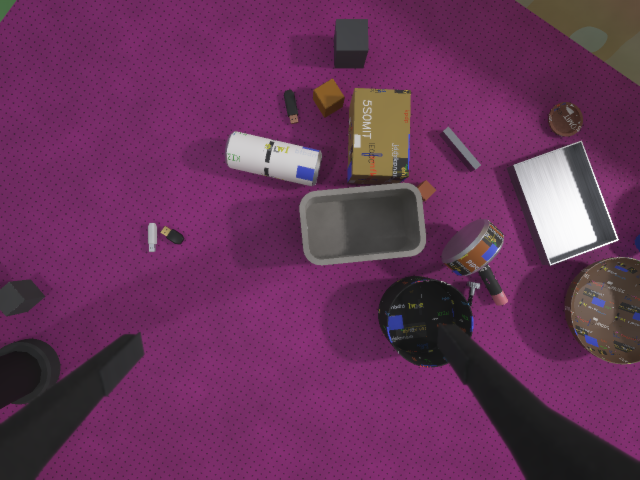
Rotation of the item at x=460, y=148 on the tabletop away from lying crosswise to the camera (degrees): 50
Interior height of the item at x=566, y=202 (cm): 1.6
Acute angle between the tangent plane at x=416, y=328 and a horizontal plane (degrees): 0
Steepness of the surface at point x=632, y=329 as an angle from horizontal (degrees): 35
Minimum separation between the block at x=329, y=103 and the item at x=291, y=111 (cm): 2.7
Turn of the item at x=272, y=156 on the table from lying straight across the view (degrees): 12
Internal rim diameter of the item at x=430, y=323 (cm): 11.7
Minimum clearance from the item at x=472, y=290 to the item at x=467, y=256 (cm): 2.6
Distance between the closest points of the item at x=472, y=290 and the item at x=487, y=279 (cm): 0.8
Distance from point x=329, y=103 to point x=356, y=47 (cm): 8.6
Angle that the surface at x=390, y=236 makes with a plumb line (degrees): 90
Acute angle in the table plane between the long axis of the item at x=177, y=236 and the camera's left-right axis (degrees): 33
